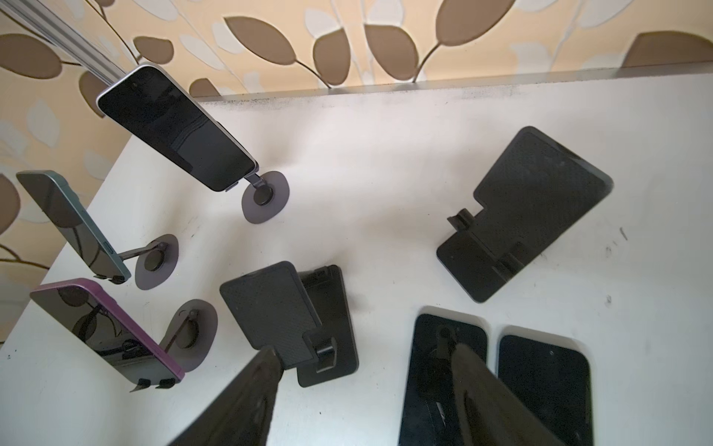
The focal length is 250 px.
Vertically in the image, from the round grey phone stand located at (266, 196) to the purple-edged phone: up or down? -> down
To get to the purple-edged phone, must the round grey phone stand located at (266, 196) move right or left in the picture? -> left
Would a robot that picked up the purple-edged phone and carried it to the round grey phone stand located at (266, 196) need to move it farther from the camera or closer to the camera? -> farther
